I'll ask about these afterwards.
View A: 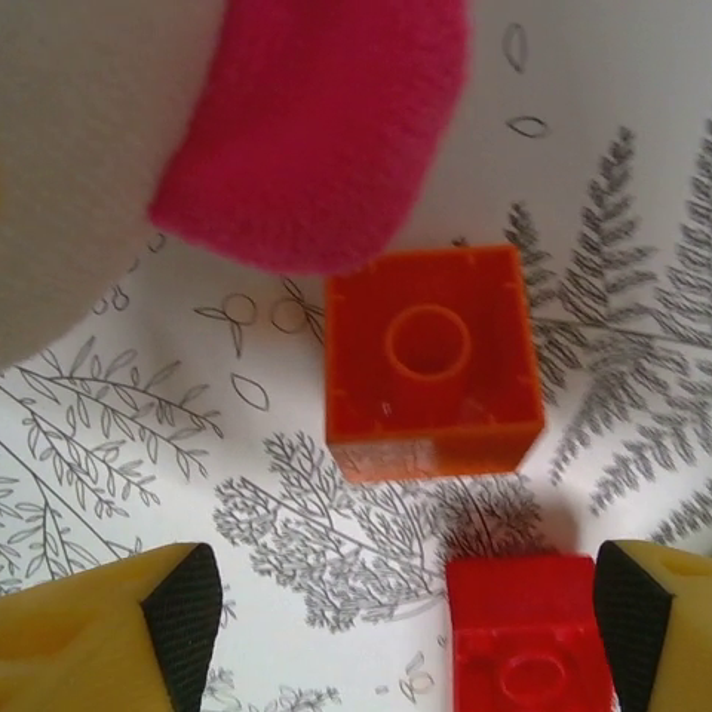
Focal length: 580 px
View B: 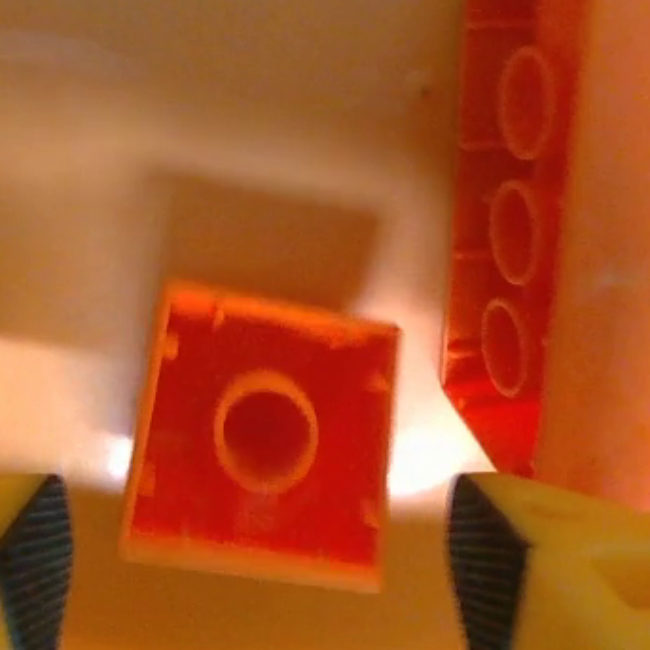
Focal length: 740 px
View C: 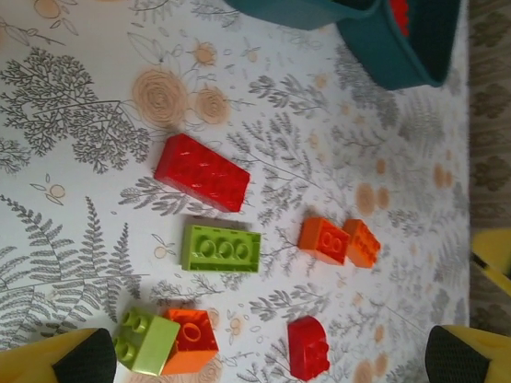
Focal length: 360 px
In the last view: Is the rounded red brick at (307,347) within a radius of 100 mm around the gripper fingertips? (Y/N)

N.

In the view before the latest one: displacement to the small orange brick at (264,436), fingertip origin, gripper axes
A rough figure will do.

1 mm right, 4 mm up and 9 mm forward in the hand's frame.

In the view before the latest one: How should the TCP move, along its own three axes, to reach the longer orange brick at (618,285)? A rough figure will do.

It's 38 mm right, 33 mm up and 2 mm back.

